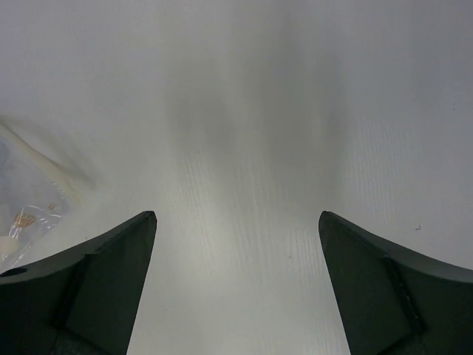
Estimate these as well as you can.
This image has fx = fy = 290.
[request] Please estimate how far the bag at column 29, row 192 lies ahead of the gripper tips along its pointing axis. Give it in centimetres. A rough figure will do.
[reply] About 11 cm.
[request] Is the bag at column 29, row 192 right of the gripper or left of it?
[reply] Left.
